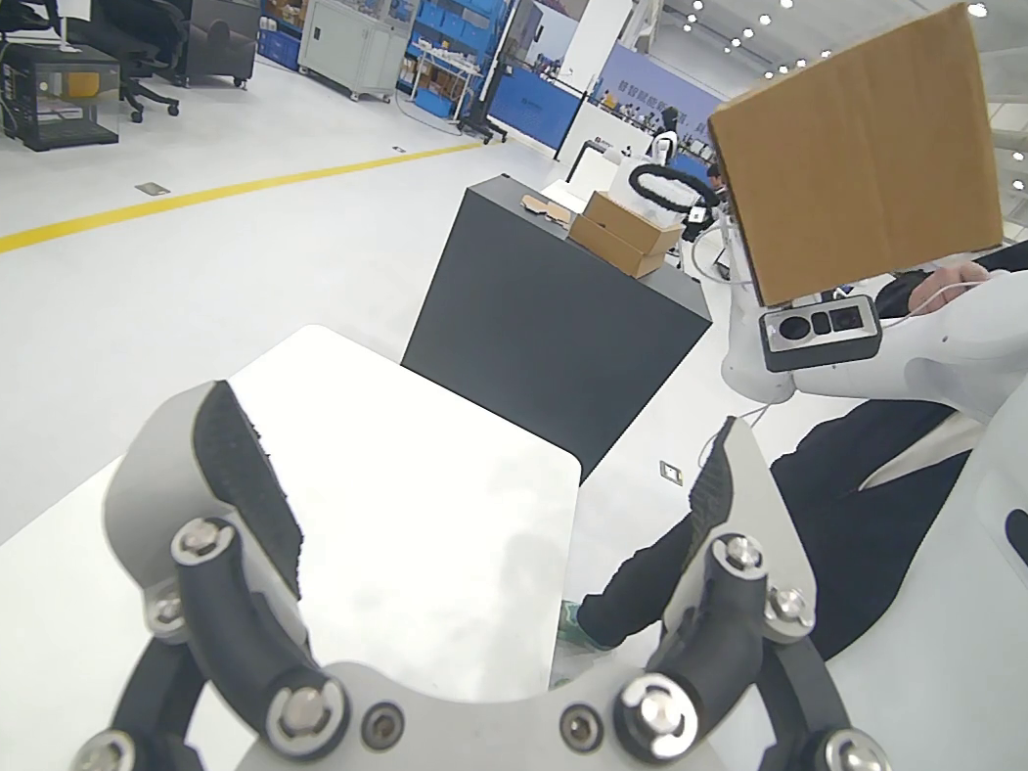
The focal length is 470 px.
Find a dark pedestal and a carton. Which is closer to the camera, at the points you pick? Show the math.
Dark pedestal: at (549, 318), depth ≈ 129.2 cm
Carton: at (859, 156), depth ≈ 15.0 cm
Depths: 15.0 < 129.2
Closer to the camera: carton
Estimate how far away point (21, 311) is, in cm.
141.6
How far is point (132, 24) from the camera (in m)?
2.659
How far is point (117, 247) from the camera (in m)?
1.828
